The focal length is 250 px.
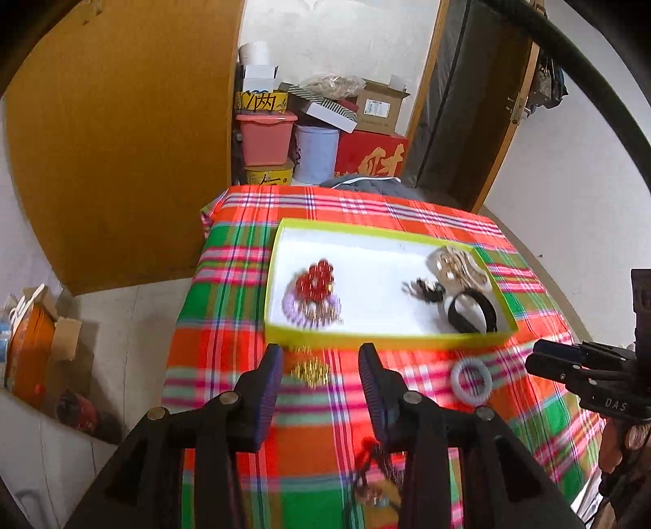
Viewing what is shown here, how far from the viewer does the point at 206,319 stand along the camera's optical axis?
0.698ft

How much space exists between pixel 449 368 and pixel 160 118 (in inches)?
29.21

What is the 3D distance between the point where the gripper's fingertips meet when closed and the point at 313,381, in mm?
76

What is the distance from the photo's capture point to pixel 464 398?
0.188 meters

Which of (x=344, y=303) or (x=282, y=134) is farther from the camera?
(x=282, y=134)

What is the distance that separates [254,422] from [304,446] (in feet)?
0.376

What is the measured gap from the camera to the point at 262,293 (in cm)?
24.5

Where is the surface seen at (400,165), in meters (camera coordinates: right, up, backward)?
(0.415, 0.635, -1.185)

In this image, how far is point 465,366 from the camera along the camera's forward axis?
21.4 cm

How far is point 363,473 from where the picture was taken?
14.3 centimetres

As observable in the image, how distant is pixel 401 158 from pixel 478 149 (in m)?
0.978

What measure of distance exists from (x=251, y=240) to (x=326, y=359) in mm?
175

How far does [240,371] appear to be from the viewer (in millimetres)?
187

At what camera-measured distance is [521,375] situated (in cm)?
21.5

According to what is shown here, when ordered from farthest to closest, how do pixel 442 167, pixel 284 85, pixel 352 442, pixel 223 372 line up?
pixel 442 167
pixel 284 85
pixel 223 372
pixel 352 442

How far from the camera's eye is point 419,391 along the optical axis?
7.77 inches

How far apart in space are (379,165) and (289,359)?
47.10 inches

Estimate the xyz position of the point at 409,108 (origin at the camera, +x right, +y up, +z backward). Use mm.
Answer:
(473, 960, -1058)

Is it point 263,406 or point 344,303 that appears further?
point 344,303

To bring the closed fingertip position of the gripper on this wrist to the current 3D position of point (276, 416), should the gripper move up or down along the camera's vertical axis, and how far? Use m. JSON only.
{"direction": "down", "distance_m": 0.065}

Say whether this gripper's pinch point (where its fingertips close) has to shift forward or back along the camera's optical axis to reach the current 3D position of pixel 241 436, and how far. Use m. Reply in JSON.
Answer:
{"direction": "back", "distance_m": 0.068}

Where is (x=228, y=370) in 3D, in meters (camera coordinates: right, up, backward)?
(-0.077, -0.070, -0.185)

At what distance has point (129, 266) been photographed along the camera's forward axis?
70.1 centimetres

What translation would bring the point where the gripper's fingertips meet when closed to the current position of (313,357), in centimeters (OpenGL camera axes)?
(-0.7, -2.8, -7.6)

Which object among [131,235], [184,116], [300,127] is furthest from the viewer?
[300,127]

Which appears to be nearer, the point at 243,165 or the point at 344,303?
the point at 344,303

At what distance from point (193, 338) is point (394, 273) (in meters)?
0.231
